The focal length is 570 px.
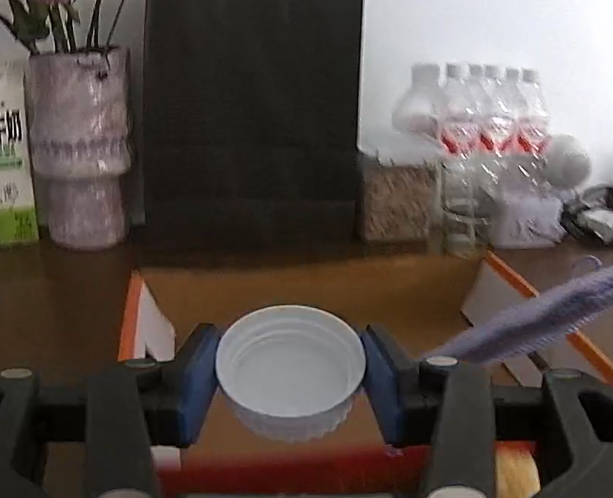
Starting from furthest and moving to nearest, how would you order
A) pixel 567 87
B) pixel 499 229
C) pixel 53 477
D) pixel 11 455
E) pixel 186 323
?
pixel 567 87
pixel 499 229
pixel 186 323
pixel 53 477
pixel 11 455

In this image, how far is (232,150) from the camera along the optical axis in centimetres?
66.0

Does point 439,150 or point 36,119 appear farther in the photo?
point 439,150

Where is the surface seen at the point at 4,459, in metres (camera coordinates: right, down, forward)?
(-0.041, 0.030, 0.067)

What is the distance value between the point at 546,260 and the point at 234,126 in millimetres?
434

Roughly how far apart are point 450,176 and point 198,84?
1.139 feet

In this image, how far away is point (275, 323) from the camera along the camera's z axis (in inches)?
5.41

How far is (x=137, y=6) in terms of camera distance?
2.162 feet

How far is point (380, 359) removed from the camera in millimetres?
123

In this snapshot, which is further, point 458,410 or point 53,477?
point 53,477

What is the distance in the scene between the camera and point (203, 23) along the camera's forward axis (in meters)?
0.605

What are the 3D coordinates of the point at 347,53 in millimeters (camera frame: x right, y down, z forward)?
(48, -223, 625)

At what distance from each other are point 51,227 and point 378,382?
66.1 cm

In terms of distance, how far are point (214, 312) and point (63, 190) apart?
11.42 inches

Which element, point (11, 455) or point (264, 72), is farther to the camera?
point (264, 72)

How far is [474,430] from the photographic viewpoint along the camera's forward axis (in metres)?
0.080

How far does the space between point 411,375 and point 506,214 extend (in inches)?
26.09

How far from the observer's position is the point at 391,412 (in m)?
0.109

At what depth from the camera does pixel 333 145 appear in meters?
0.668

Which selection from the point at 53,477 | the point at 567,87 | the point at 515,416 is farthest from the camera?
the point at 567,87

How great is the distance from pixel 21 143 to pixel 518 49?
0.705 meters

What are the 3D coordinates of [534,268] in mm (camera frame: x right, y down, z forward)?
(287, 28, 676)

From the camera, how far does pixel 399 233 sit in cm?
73.8
